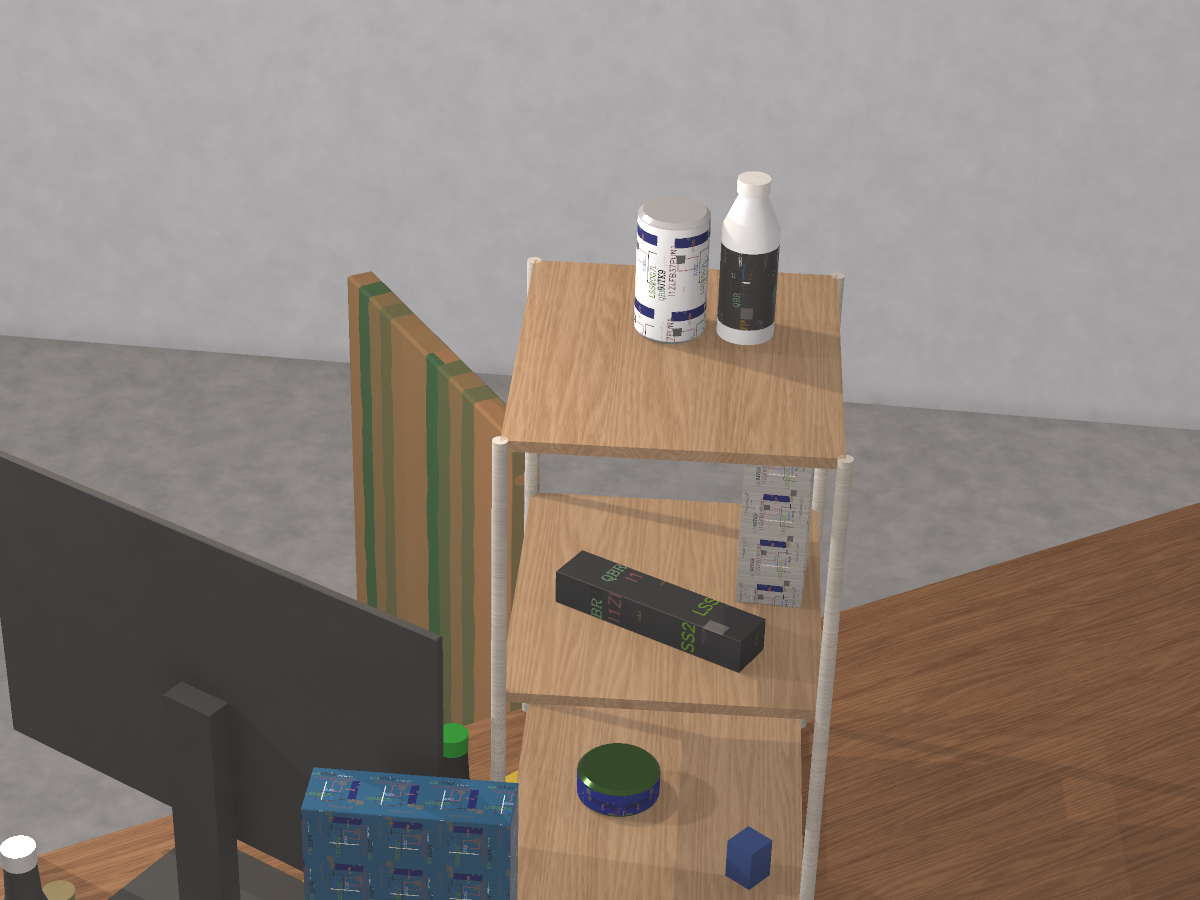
Input: Which of the bottle seen at (749,264) and the spot at pixel (485,340) is at the greater distance from the camera?
Options: the bottle seen at (749,264) | the spot at pixel (485,340)
Output: the spot at pixel (485,340)
Input: Tell me how far it is between the spot at pixel (94,762) and the block seen at (748,857).
Options: 1.0 feet | 0.2 feet | 2.1 feet | 0.5 feet
Output: 2.1 feet
Input: The can seen at (672,269) to the bottle seen at (749,264), how far?
Output: 0.2 feet
